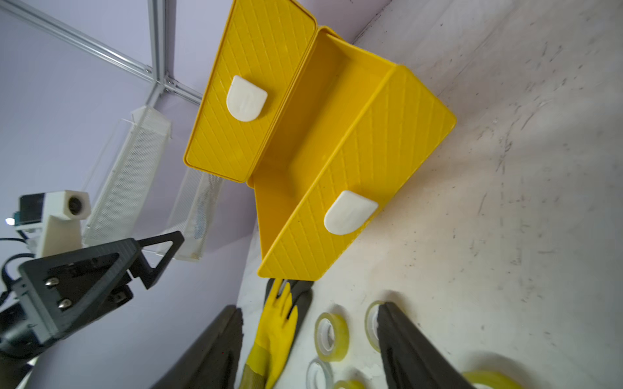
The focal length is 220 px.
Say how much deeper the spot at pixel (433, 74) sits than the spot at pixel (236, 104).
Roughly 0.053m.
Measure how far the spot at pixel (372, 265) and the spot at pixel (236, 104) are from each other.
About 0.227m, straight-line.
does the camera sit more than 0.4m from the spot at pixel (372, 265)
no
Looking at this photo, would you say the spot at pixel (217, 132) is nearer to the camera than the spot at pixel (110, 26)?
yes
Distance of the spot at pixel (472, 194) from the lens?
The depth is 0.199m.
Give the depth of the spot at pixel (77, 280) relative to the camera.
The spot at pixel (77, 280) sits about 0.216m away.
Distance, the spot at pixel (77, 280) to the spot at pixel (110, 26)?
Somewhere around 0.646m.
